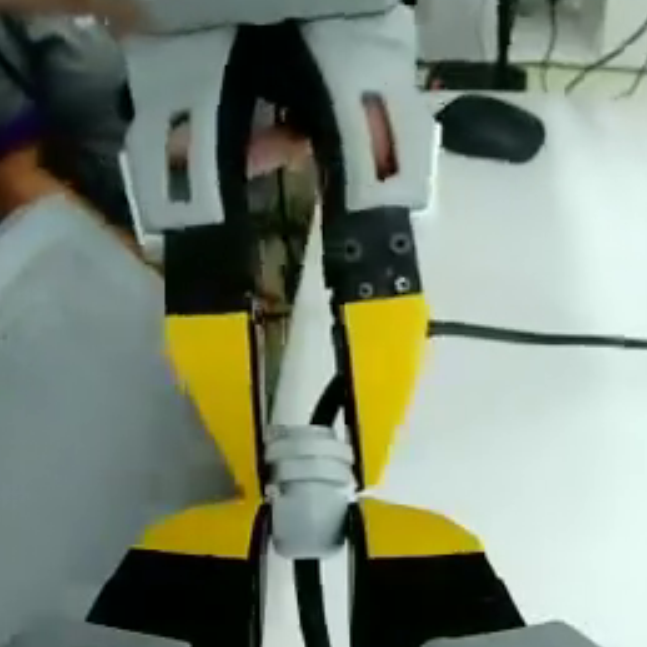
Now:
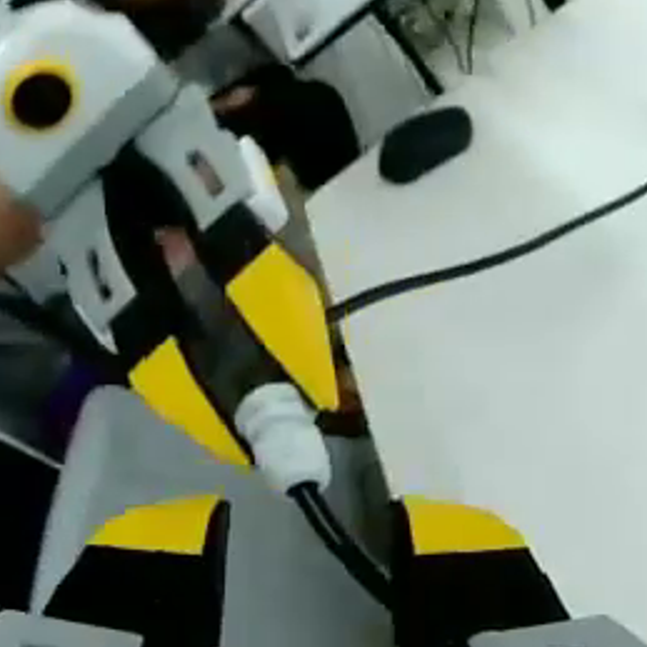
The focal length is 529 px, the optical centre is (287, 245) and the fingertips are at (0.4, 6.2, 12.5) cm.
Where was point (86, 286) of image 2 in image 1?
[154, 151]
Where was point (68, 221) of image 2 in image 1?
[171, 54]
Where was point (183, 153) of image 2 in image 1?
[362, 86]
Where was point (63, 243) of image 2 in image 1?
[149, 77]
